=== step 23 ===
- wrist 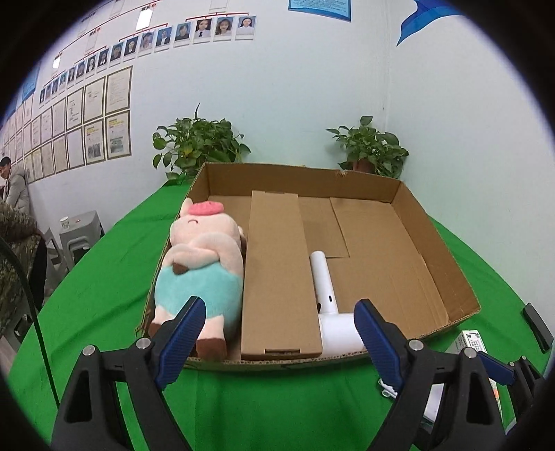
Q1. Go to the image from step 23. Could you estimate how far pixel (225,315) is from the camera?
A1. 18.4 centimetres

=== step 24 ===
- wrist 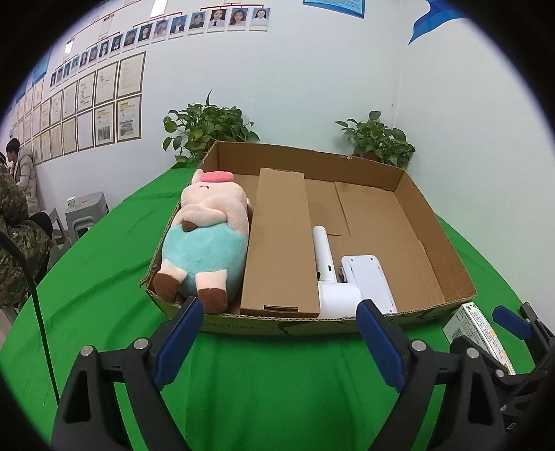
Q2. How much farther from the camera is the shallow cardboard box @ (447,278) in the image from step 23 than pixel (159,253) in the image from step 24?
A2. 8.4 centimetres

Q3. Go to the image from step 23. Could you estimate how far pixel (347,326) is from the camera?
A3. 21.3 centimetres

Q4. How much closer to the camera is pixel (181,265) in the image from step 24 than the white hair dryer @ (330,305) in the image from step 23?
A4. 5.4 centimetres

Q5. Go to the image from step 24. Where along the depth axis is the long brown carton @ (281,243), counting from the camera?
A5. 24.9 centimetres

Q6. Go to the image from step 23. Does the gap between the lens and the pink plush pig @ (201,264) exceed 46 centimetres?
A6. Nope

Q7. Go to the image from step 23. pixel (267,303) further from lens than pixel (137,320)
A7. Nope

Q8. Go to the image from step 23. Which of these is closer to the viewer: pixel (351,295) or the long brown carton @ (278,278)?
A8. The long brown carton @ (278,278)

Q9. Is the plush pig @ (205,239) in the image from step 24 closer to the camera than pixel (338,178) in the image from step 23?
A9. Yep

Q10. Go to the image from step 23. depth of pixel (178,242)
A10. 21.6 centimetres

